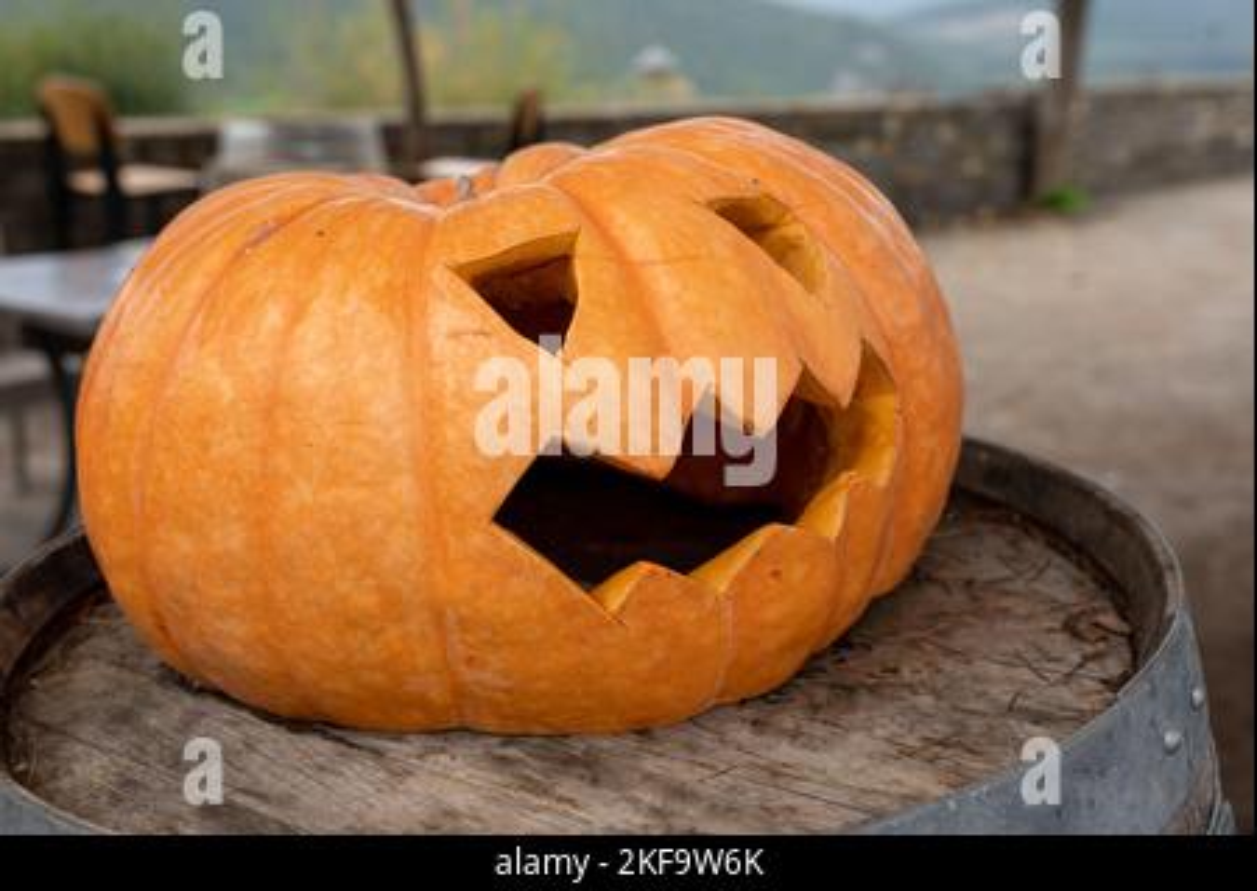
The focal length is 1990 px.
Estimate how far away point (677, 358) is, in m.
0.902
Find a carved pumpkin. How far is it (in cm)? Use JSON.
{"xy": [423, 532], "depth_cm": 89.3}
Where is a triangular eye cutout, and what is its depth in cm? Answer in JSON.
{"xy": [529, 286], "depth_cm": 103.1}
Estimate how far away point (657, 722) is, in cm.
92.7
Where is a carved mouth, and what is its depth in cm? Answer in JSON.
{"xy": [699, 492], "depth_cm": 111.9}
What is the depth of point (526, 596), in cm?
89.6
